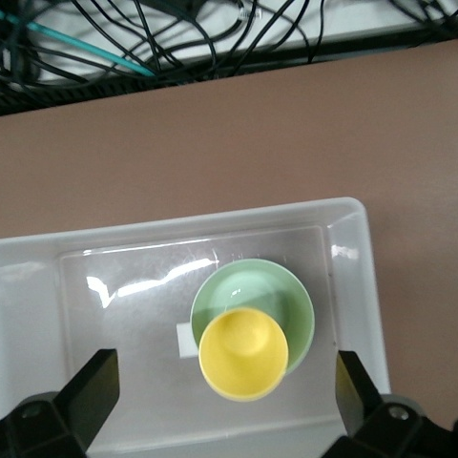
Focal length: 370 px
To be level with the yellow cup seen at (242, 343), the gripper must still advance 18.9 cm.
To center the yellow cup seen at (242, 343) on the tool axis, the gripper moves 0.2 cm right and 6.2 cm down.
